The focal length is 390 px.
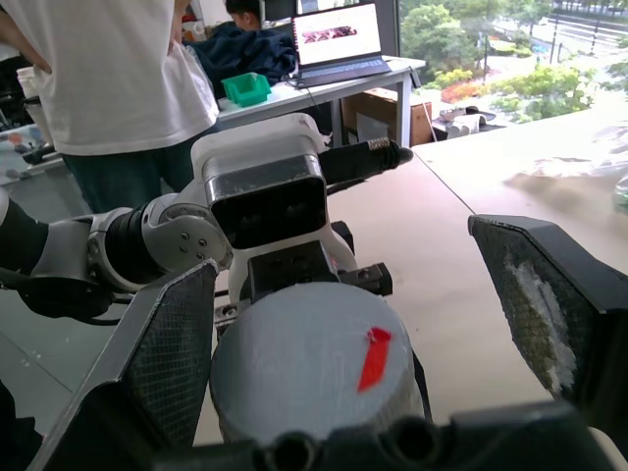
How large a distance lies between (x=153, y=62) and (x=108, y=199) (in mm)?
361

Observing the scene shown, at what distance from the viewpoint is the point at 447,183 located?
530 mm

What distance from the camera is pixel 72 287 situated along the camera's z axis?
0.907 ft

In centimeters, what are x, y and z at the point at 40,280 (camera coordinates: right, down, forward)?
(-19.0, 3.4, 26.9)

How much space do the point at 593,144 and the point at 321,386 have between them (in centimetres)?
60.2

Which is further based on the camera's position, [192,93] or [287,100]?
[287,100]

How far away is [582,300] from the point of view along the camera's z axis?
0.197 ft

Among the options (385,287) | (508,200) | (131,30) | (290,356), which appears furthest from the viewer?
(131,30)

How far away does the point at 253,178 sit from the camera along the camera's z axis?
13.4 centimetres

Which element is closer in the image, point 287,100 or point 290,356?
point 290,356

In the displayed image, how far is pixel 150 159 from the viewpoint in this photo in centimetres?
97.3

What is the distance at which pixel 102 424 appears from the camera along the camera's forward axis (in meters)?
0.059

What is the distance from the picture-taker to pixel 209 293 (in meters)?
0.092

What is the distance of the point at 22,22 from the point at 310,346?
44.03 inches

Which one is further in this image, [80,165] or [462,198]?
[80,165]

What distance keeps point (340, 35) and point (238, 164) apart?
1.453m

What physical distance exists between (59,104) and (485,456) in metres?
1.118

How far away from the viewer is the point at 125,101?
3.018 feet

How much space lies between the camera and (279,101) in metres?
1.256

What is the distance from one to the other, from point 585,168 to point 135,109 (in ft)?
3.003

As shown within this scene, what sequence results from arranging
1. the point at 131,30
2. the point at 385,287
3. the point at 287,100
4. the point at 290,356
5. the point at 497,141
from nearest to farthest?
the point at 290,356
the point at 385,287
the point at 497,141
the point at 131,30
the point at 287,100

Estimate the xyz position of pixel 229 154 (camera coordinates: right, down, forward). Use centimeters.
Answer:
(-3.0, -2.9, 14.5)

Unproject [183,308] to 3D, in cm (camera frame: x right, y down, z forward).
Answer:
(-2.6, 1.6, 8.0)
